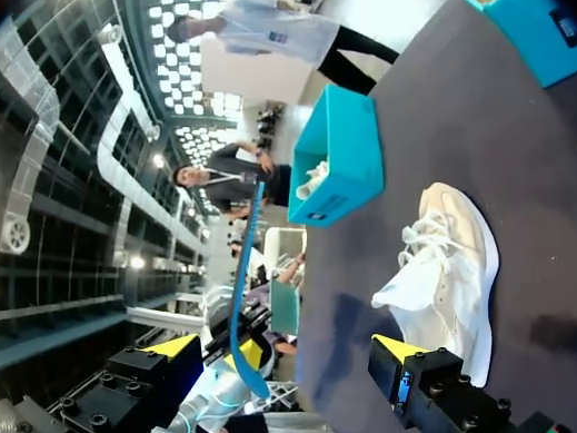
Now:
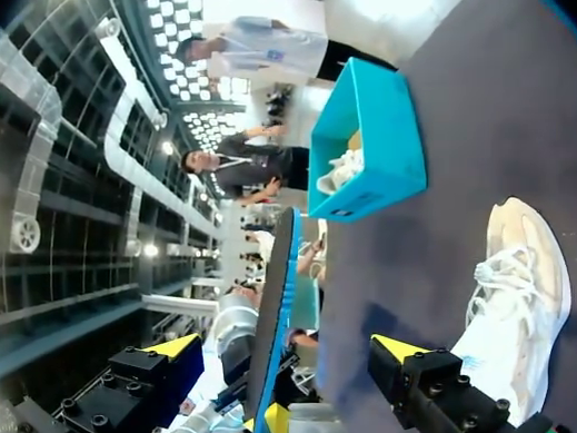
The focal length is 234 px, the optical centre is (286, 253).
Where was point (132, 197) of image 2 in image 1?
[122, 208]
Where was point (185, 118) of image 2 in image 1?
[177, 132]
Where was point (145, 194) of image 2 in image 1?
[134, 205]
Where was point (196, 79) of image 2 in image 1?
[190, 93]
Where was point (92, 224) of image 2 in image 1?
[81, 232]
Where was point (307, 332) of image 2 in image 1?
[288, 338]
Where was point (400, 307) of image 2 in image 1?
[365, 293]
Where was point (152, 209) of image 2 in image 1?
[140, 222]
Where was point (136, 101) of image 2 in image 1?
[131, 111]
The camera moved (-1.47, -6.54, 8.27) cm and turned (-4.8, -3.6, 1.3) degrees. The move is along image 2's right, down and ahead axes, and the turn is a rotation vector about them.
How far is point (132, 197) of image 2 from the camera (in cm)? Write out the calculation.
Same point in image 1: (122, 208)
Lens distortion: too large to triangulate
Depth ≈ 499.3 cm
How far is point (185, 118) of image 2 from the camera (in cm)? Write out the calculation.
Same point in image 1: (177, 132)
Lens distortion: too large to triangulate
Depth ≈ 586.0 cm
